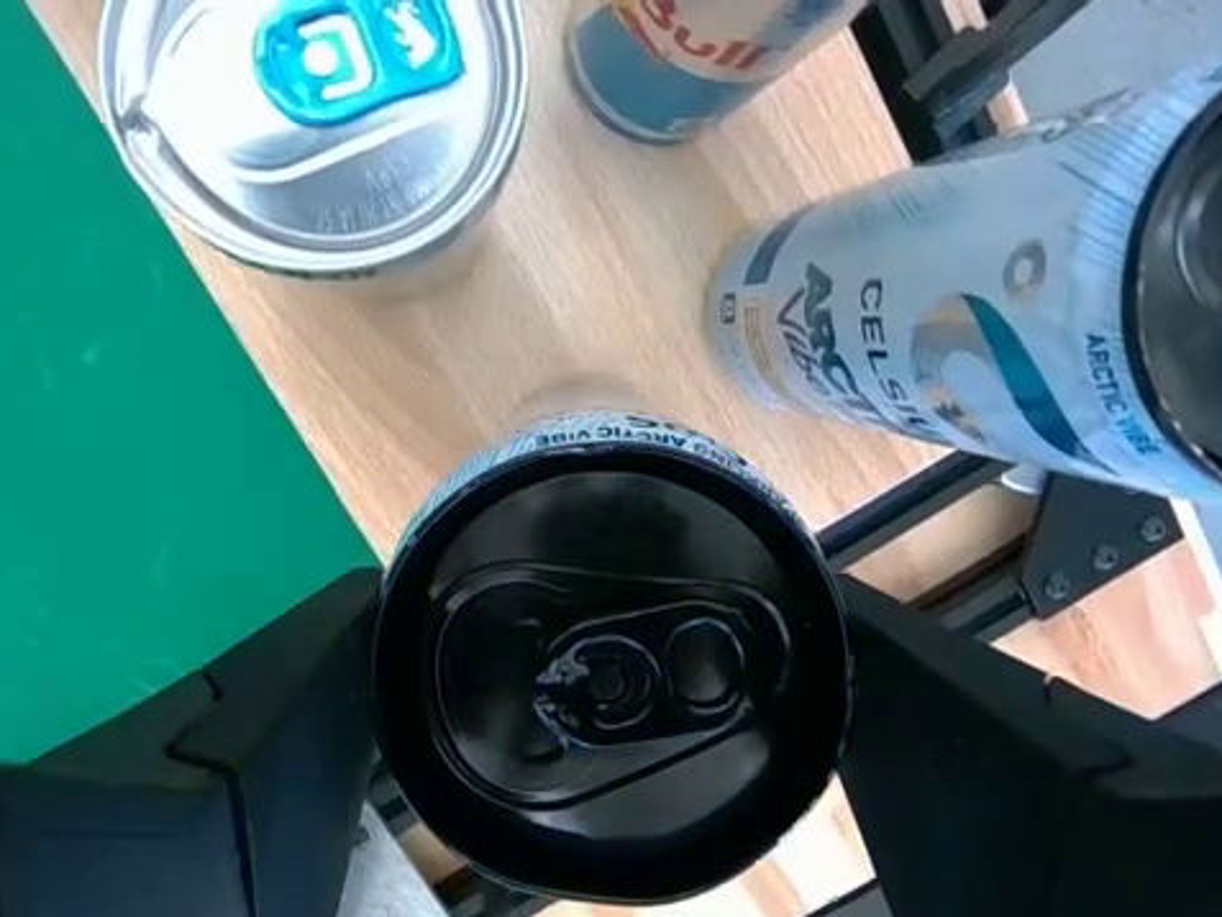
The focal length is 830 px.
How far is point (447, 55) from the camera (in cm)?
10.2
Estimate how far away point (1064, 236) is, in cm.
10.2
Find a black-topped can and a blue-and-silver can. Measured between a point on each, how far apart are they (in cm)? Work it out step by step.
Black-topped can: at (616, 669), depth ≈ 8.9 cm
Blue-and-silver can: at (672, 60), depth ≈ 17.0 cm
Gap across the image ≈ 10.7 cm
Depth gap = 17.0 − 8.9 = 8.1 cm
Distance = √(gap across the image² + depth gap²) = √(10.7² + 8.1²) = 13.4 cm
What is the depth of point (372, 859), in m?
0.269
